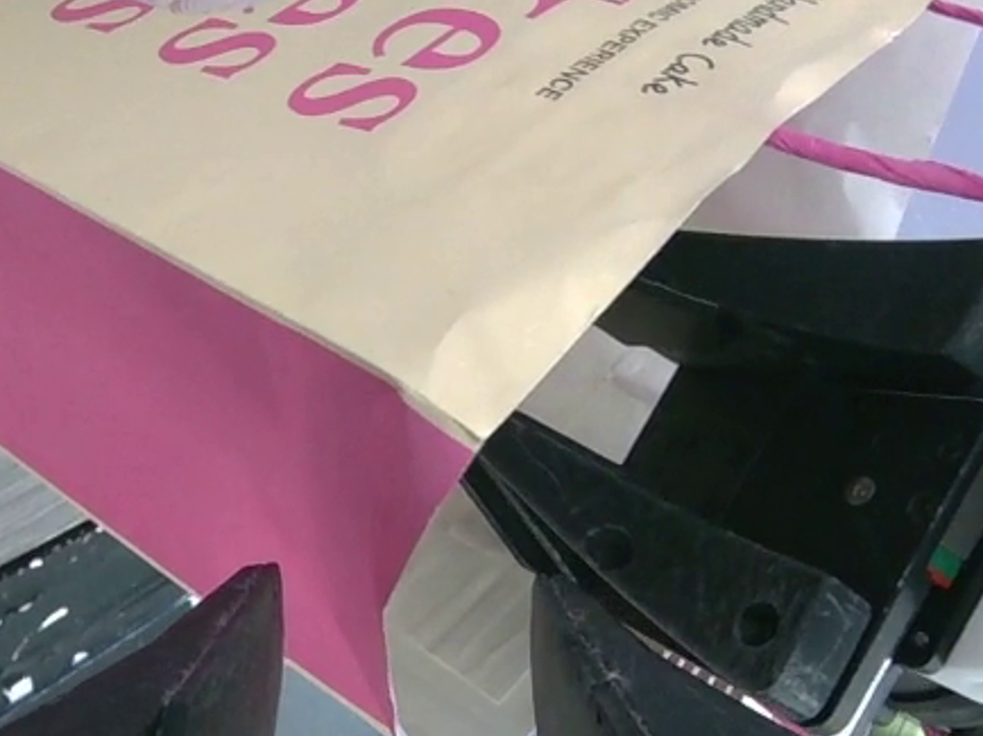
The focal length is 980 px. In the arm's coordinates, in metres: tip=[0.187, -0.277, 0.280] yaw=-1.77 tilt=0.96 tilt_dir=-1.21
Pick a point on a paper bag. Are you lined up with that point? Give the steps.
Paper bag: pixel (229, 238)
Going straight down, the gripper lands at: (240, 517)
Error right in the picture ≈ -0.009 m
Error up in the picture ≈ 0.051 m
Picture right, in the arm's axes = (cos(yaw), sin(yaw)) = (cos(-1.77), sin(-1.77)) = (-0.198, -0.980)
Picture up, in the arm's axes = (-sin(yaw), cos(yaw)) = (0.980, -0.198)
Move = error right × picture right + error up × picture up = -0.009 × (-0.198, -0.980) + 0.051 × (0.980, -0.198) = (0.052, -0.001) m
Goal = tip + move = (0.187, -0.277) + (0.052, -0.001) = (0.239, -0.278) m
Distance to move = √(0.052² + (-0.001)²) = 0.052 m
Lined up (within 0.02 m)? 0.052 ≥ 0.02, so no
